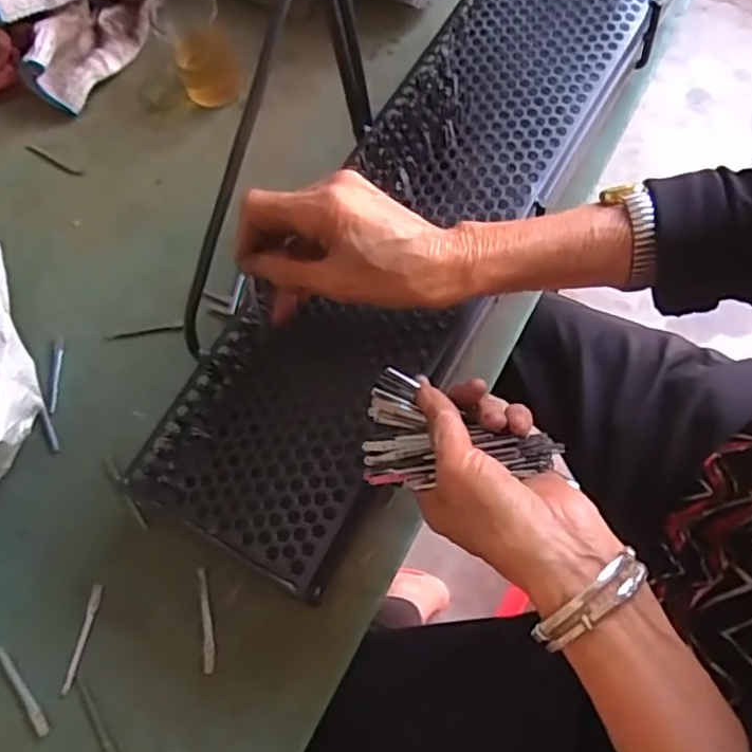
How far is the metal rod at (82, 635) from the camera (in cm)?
44.6
